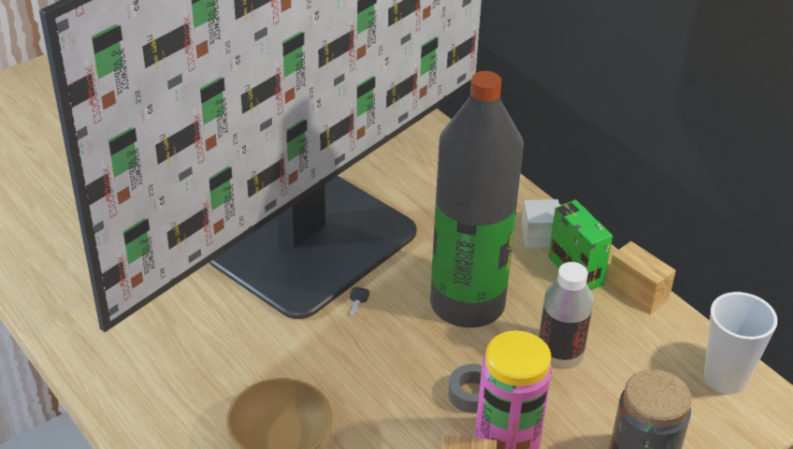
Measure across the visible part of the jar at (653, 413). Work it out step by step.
Real size ≈ 6.8 cm
Opposite edges: (618, 406), (688, 420)
Size in pixels = √((688 - 618)² + (420 - 406)²) = 71 px
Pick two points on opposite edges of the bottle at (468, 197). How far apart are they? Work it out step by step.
Real size ≈ 8.6 cm
Opposite edges: (435, 194), (516, 203)
Size in pixels = √((516 - 435)² + (203 - 194)²) = 81 px
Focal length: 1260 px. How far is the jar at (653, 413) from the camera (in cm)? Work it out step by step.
Depth = focal length × real size / size in pixels = 1260 × 6.8 / 71 = 120.7 cm
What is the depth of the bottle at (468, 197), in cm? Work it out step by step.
Depth = focal length × real size / size in pixels = 1260 × 8.6 / 81 = 133.8 cm
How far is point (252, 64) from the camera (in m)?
1.277
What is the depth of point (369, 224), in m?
1.547
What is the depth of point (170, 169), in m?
1.256
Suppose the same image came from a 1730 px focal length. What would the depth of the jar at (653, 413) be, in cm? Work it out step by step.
Depth = focal length × real size / size in pixels = 1730 × 6.8 / 71 = 165.7 cm
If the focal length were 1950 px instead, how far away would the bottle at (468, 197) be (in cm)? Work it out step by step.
Depth = focal length × real size / size in pixels = 1950 × 8.6 / 81 = 207.0 cm
